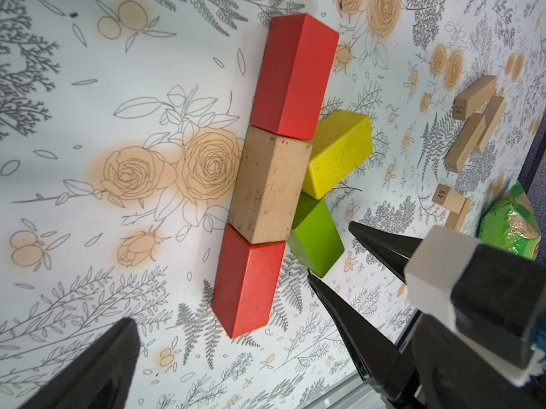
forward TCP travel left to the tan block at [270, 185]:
2.9in
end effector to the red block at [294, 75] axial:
3.5in
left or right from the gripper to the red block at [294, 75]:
right
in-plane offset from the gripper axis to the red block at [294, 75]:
right by 0.5in; up by 2.4in
